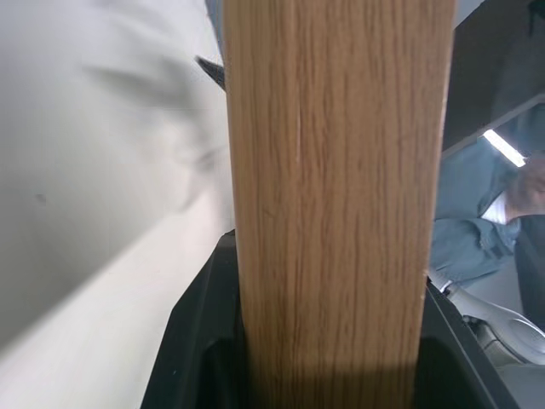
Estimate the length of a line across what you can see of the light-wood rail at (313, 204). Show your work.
Real size ~ 3.1 cm
Edges: (236, 204), (434, 204)
Size in pixels = 434 - 236 = 198 px
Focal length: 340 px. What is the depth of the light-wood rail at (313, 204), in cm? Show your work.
Depth = focal length * real size / size in pixels = 340 * 3.1 / 198 = 5.3 cm
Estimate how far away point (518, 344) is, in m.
0.320
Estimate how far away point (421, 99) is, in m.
0.050
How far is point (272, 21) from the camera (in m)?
0.048
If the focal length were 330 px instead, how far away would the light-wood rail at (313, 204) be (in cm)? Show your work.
Depth = focal length * real size / size in pixels = 330 * 3.1 / 198 = 5.2 cm
